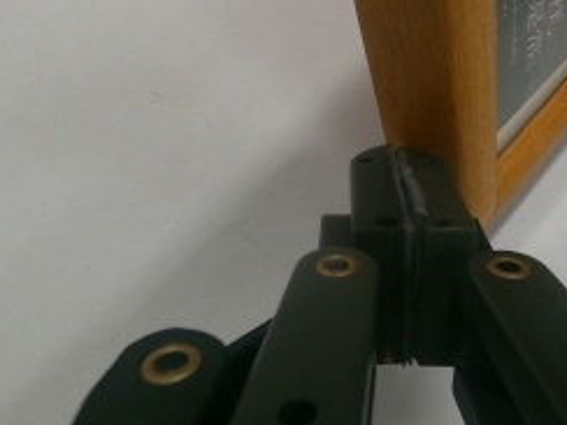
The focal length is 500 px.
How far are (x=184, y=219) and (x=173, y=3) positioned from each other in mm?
70

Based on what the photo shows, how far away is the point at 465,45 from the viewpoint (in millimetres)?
72

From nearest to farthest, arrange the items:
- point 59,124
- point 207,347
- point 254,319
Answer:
point 207,347 → point 254,319 → point 59,124

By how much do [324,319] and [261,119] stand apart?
0.272 feet

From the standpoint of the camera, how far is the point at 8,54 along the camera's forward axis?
0.471 feet

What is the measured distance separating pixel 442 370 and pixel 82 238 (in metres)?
0.085

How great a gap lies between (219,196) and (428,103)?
0.060 m

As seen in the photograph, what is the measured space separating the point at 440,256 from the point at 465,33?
0.034 m

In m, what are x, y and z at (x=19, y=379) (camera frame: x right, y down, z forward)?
(-0.051, 0.033, 0.107)

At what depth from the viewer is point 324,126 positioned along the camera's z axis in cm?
13.4

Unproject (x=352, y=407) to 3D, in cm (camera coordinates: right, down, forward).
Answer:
(0.7, 1.9, 5.0)

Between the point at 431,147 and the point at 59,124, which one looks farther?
the point at 59,124

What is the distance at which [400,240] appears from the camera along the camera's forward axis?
0.075m

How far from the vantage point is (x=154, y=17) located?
150 mm

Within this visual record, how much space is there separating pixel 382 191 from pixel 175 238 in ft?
0.182

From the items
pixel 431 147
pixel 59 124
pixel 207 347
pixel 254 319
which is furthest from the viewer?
pixel 59 124

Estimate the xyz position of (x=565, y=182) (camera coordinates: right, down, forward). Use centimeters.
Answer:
(7.6, -0.8, 12.6)

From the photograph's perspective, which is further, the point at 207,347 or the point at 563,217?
the point at 563,217

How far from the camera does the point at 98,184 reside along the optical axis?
0.415 ft

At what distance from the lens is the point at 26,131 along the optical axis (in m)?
0.133

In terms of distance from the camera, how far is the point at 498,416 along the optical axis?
6.3cm

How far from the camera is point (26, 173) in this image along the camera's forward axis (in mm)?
128
